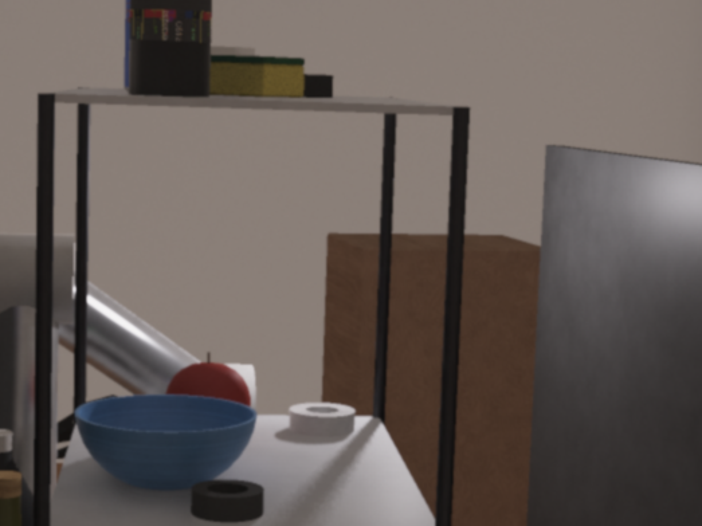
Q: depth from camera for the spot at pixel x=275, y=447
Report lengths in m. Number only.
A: 1.46
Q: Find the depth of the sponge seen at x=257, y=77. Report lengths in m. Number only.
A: 1.30
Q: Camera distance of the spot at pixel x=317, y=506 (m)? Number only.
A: 1.27
